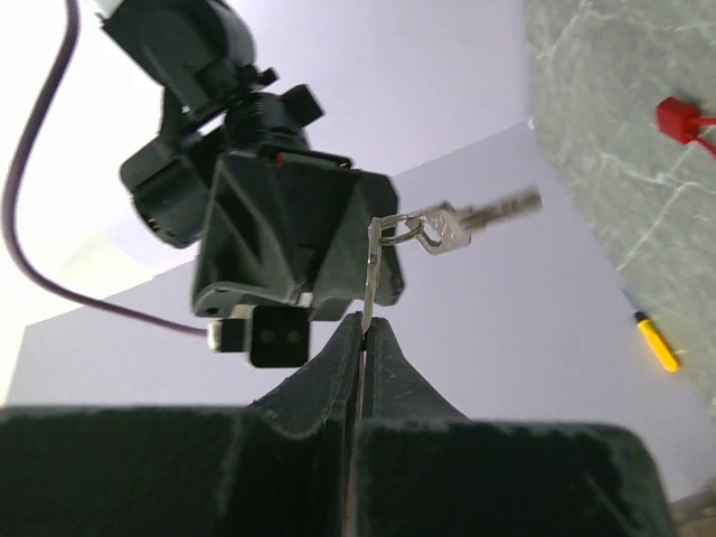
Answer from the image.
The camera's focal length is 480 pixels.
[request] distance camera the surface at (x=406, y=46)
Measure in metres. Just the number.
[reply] 0.784
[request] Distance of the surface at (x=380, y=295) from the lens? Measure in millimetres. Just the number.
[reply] 198
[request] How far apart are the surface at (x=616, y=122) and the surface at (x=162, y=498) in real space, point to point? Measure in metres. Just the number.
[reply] 0.644
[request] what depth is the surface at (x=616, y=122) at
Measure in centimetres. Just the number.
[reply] 55.6
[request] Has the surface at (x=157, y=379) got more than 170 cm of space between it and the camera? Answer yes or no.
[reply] No
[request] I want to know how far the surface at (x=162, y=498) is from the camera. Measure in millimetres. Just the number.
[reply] 31
